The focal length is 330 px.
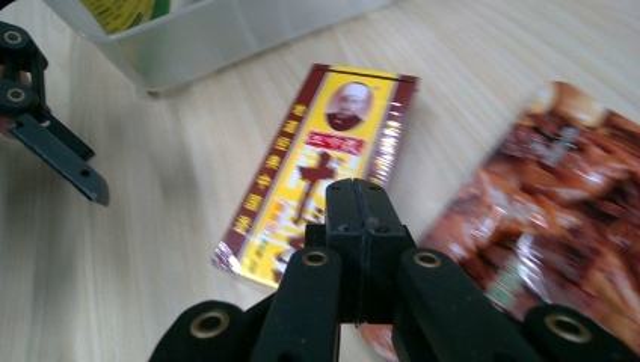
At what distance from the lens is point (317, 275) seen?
0.064m

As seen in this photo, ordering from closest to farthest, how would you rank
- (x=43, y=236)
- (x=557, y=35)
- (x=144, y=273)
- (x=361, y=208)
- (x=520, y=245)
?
(x=361, y=208), (x=520, y=245), (x=144, y=273), (x=43, y=236), (x=557, y=35)

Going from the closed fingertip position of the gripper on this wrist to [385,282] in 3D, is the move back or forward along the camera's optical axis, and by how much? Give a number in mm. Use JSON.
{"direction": "back", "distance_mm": 39}

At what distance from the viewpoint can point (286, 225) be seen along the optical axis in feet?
0.445

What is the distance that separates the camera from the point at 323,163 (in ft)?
0.486

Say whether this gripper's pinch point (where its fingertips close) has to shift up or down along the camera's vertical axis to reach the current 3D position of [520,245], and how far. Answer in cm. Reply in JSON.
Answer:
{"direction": "down", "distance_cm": 1.9}

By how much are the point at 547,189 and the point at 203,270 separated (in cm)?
16.0

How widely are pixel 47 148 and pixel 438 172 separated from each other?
0.167 metres

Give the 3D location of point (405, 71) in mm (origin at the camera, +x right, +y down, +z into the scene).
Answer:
(53, -68, 204)

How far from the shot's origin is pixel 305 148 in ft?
0.507

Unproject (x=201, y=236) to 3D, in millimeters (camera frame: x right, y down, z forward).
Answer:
(-60, 28, 166)

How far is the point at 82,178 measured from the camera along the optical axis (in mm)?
125

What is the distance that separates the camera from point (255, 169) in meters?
0.182

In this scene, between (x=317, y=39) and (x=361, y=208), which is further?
(x=317, y=39)

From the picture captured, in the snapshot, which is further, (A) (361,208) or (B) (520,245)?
(B) (520,245)

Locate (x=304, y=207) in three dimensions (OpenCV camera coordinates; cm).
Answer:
(-0.6, 1.1, 13.8)

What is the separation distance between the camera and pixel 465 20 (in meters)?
0.220

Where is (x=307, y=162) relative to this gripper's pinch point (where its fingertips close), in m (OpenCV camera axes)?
(-0.014, -0.015, 0.038)

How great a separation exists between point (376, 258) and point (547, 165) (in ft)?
0.400

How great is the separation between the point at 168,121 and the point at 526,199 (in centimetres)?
20.5

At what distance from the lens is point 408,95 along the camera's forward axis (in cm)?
16.2

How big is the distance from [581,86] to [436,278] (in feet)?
0.602

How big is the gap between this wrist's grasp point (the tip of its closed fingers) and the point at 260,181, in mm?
52

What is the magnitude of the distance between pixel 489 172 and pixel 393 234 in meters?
0.105

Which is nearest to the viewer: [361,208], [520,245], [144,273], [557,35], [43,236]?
[361,208]

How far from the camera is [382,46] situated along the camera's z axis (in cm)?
21.8
